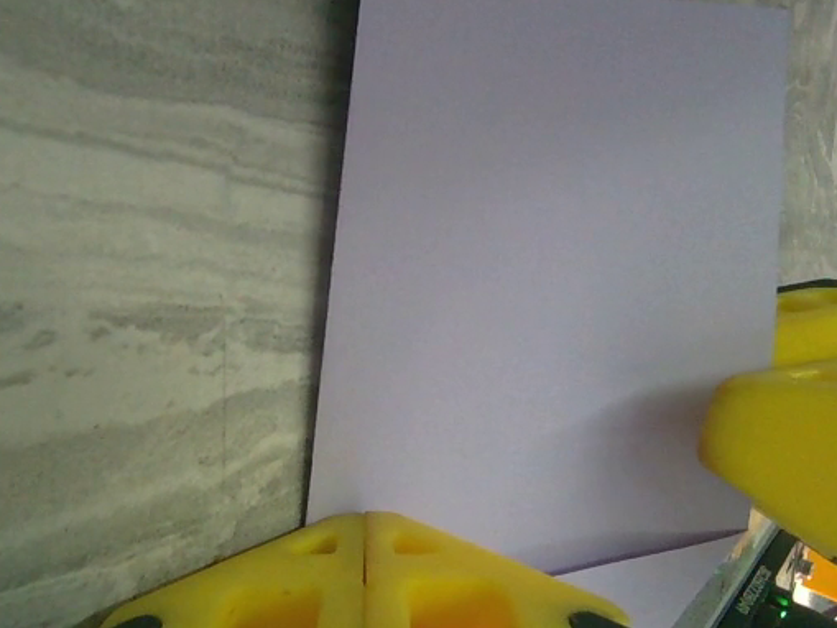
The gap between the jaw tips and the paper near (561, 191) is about 6.3 cm.
